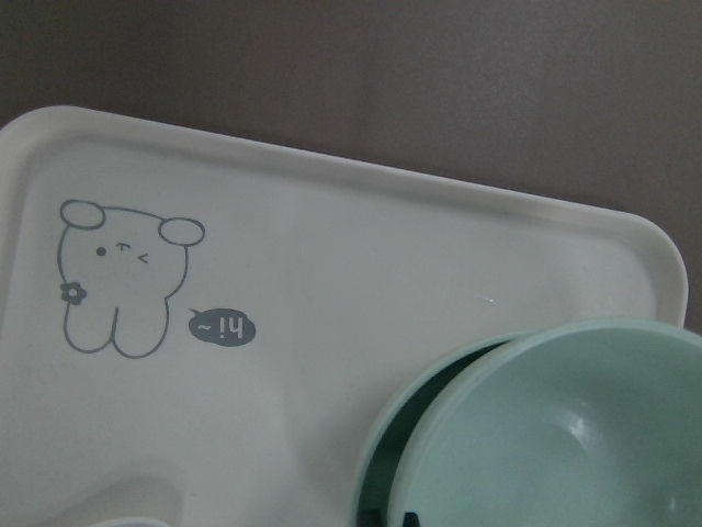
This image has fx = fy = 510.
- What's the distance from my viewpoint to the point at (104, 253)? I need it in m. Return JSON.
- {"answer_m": 0.217}
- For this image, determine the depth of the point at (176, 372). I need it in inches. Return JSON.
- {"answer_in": 8.6}
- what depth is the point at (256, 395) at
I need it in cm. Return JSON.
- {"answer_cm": 22.3}
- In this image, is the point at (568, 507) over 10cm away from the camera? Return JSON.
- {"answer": true}
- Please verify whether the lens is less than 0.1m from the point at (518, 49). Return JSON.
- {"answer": false}
